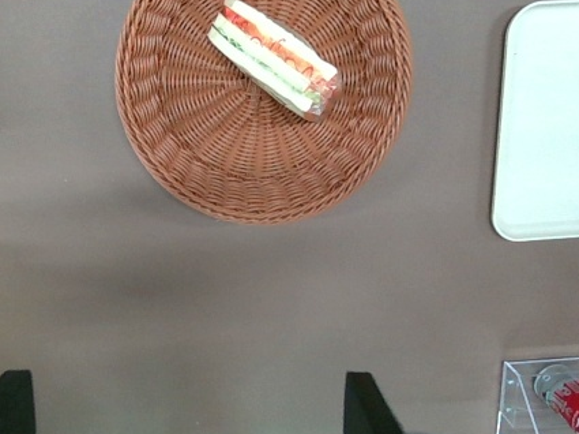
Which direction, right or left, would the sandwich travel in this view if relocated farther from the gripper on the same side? Right
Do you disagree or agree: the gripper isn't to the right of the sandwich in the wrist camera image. Agree
